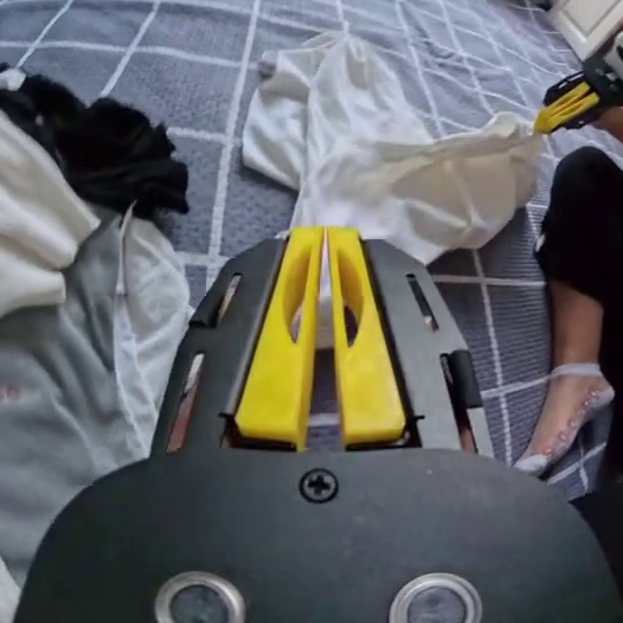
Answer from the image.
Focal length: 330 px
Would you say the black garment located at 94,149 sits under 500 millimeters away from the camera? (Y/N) Y
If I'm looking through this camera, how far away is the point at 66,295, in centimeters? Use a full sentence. The camera is separated from the point at 66,295 by 23.1 centimeters.
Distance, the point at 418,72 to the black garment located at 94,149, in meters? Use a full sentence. Measured point to point, the point at 418,72 and the black garment located at 94,149 are 0.664 meters apart.
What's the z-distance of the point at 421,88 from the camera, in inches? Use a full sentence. Along the camera's viewing axis, the point at 421,88 is 22.0 inches out.
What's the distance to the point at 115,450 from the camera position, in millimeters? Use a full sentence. Looking through the camera, the point at 115,450 is about 260 millimeters away.
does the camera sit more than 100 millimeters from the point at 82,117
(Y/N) Y
